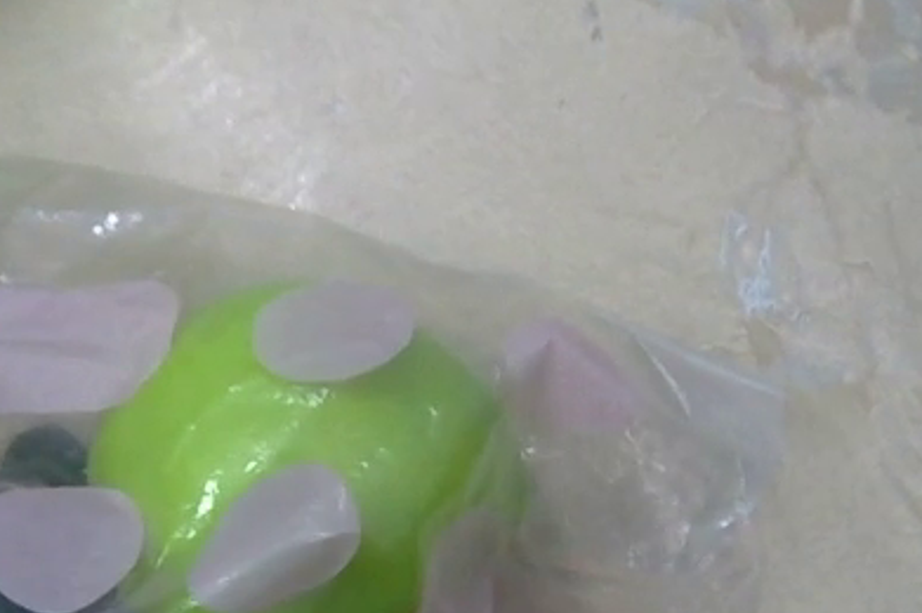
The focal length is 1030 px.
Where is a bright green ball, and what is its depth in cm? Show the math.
Position in the image: (385, 446)
Edges: (157, 370), (418, 598)
Apparent size = √((418 − 157)² + (598 − 370)²) = 347 px
True size ≈ 5.8 cm
Distance from the camera = focal length × true size / apparent size = 1030 × 5.8 / 347 = 17.2 cm
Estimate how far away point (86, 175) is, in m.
0.242
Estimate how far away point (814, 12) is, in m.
0.235
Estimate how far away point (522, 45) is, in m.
0.238
